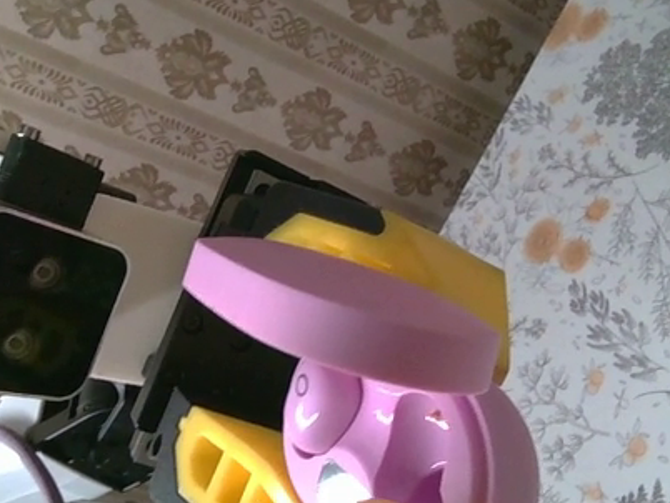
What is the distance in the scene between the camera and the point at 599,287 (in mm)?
495

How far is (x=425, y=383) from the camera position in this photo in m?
0.080

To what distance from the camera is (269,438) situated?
149mm

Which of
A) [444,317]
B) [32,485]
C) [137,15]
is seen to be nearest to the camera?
[444,317]

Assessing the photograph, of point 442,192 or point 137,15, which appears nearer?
point 137,15

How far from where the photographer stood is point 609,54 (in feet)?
1.871

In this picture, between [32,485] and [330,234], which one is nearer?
[330,234]

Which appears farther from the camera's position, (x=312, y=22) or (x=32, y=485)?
(x=312, y=22)

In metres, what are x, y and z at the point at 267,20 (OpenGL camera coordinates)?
(-0.066, 0.224, -0.642)

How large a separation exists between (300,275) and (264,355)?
0.098 meters

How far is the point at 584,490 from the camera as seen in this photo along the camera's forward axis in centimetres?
44.5

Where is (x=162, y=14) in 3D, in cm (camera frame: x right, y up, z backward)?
(-16.2, 22.2, -61.1)

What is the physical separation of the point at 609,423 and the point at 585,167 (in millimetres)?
214

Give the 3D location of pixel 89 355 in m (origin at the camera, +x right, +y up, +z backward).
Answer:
(-0.061, -0.026, -0.158)

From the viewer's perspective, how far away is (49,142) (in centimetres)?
62.3

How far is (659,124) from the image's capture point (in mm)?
499

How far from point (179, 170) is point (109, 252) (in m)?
0.532

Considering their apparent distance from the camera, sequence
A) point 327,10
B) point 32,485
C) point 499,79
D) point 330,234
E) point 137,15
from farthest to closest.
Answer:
point 499,79 > point 327,10 > point 137,15 > point 32,485 > point 330,234

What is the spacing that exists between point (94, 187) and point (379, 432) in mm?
96

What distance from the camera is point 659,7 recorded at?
1.768ft

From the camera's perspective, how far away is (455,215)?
0.686 metres

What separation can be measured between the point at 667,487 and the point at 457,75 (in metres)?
0.470
